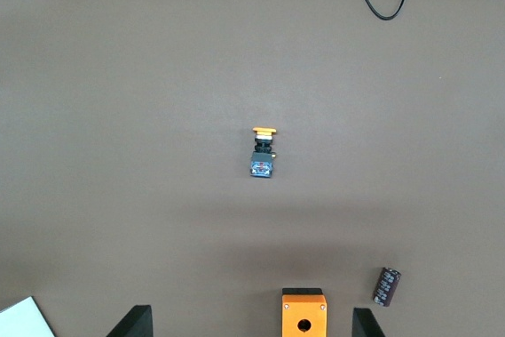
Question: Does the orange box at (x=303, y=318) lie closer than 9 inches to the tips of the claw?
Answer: No

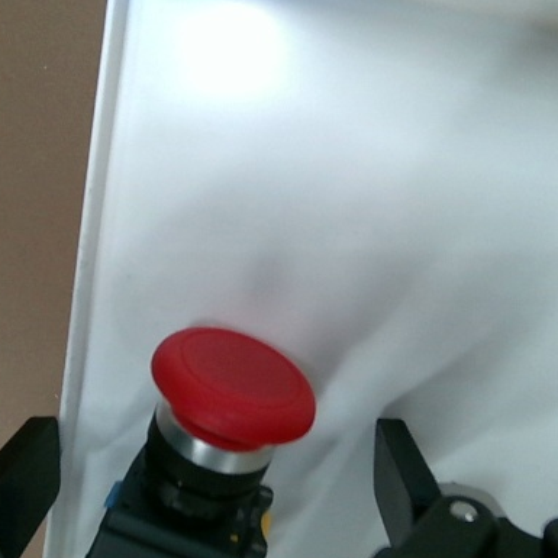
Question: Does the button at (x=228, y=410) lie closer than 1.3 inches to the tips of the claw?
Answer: No

